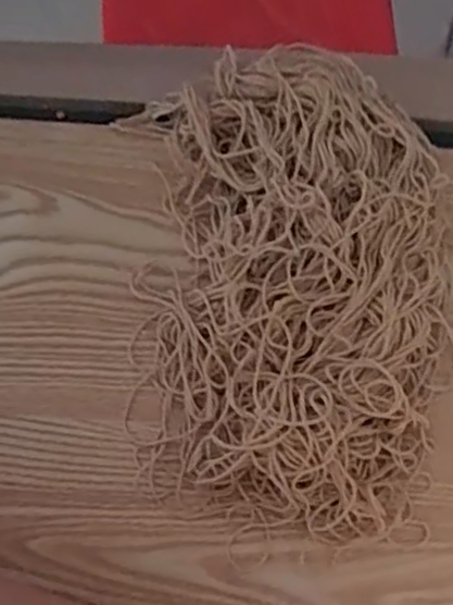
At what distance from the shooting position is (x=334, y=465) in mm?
365

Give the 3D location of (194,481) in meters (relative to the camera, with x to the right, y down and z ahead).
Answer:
(-0.018, 0.100, 0.387)

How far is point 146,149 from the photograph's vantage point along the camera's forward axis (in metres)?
0.49

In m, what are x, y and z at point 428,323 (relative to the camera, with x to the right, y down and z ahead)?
(0.114, 0.013, 0.404)

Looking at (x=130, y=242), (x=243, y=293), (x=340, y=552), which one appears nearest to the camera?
(x=340, y=552)

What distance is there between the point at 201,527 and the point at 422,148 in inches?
9.95

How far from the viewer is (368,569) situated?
1.227 ft

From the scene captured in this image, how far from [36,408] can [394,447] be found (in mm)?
211

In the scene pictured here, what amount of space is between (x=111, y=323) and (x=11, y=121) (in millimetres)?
161

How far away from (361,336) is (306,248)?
0.06 meters

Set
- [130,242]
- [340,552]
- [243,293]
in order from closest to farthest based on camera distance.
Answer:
[340,552]
[243,293]
[130,242]

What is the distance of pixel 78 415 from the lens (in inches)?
16.59

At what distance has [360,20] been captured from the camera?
89.0 cm

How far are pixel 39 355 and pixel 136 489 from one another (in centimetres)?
10.3

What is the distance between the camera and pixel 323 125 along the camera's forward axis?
430 millimetres

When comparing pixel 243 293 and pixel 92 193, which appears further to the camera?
pixel 92 193

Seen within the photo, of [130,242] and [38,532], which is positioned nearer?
[38,532]

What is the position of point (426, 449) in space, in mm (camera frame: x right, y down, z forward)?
(114, 84, 394)

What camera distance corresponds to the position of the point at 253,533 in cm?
38.5

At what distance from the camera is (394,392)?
1.266 ft

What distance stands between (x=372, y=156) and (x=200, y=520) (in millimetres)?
226

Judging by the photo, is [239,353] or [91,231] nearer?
[239,353]

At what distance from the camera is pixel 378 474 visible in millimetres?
384
